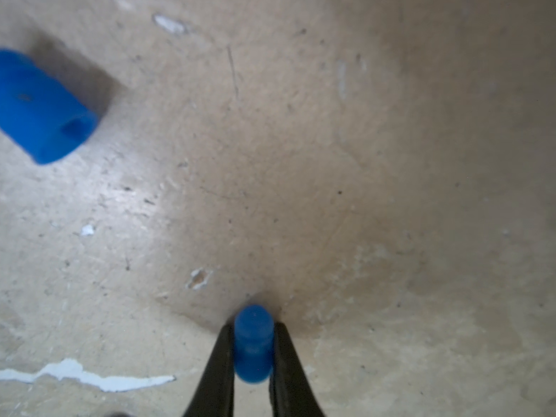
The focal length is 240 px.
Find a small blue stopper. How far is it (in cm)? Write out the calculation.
Pixel: (253, 345)
Edge pixels: (234, 343), (273, 343)
Size in the image = 273 − 234 = 39 px
True size ≈ 1.3 cm
Depth = focal length × true size / size in the image = 240 × 1.3 / 39 = 8.0 cm
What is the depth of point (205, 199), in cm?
7.3
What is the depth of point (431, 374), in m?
0.119
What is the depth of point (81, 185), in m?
0.069
